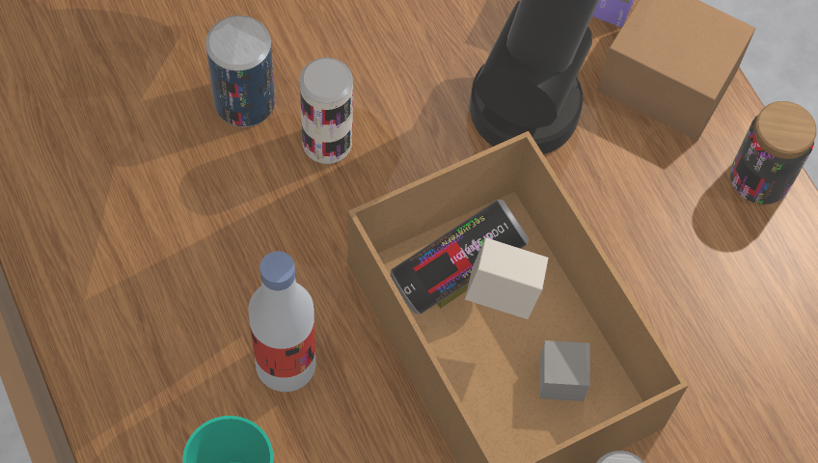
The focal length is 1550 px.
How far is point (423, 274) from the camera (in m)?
1.50
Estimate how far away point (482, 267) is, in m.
1.44
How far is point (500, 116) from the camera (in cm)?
162.2
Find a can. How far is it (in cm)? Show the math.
Pixel: (241, 70)
Endpoints: (209, 74), (272, 68)
Span in pixels = √((272 − 209)² + (74 − 68)²) = 63 px
Actual span ≈ 6.5 cm
Distance from the camera = focal length × actual span ÷ span in pixels = 1550 × 6.5 ÷ 63 = 159.9 cm
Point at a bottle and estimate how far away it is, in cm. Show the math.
Pixel: (282, 326)
Endpoints: (250, 325), (314, 317)
Span in pixels = √((314 − 250)² + (325 − 317)²) = 64 px
Actual span ≈ 5.9 cm
Distance from the camera = focal length × actual span ÷ span in pixels = 1550 × 5.9 ÷ 64 = 142.9 cm
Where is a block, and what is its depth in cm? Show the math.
Pixel: (564, 370)
Endpoints: (564, 341), (564, 399)
Span in pixels = 399 − 341 = 58 px
Actual span ≈ 5.8 cm
Distance from the camera = focal length × actual span ÷ span in pixels = 1550 × 5.8 ÷ 58 = 155.0 cm
